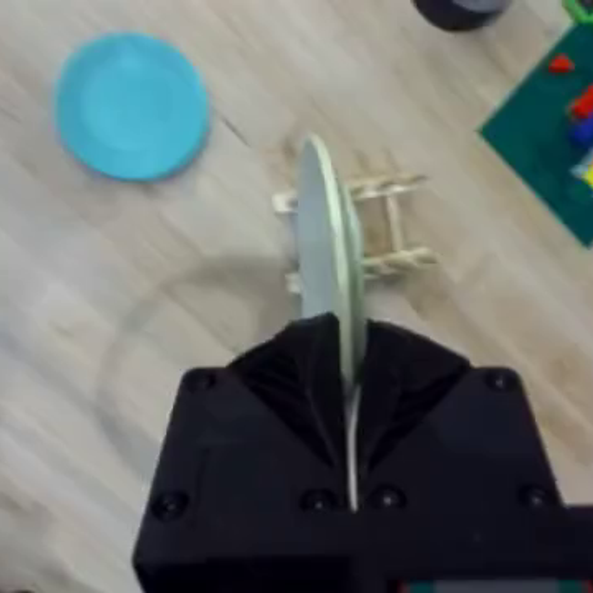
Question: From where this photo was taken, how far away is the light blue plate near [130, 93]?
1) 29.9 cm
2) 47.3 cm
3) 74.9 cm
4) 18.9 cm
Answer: 2) 47.3 cm

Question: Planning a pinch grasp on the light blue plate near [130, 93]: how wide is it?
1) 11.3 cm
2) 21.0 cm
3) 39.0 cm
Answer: 1) 11.3 cm

